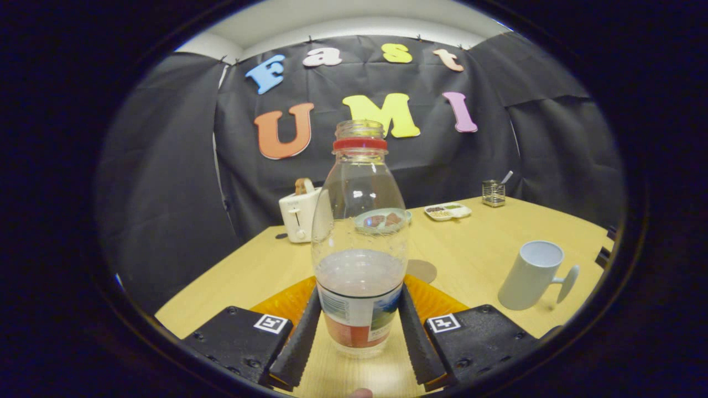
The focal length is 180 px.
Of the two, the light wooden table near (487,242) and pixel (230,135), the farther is pixel (230,135).
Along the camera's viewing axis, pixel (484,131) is 79.5 centimeters out.
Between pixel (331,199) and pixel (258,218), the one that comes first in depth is pixel (331,199).
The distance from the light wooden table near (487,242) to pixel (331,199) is 42.5 centimeters.
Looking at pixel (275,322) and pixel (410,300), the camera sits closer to pixel (275,322).
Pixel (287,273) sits 36.0 centimeters from the camera.
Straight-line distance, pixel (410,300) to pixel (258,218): 89.5 centimeters.
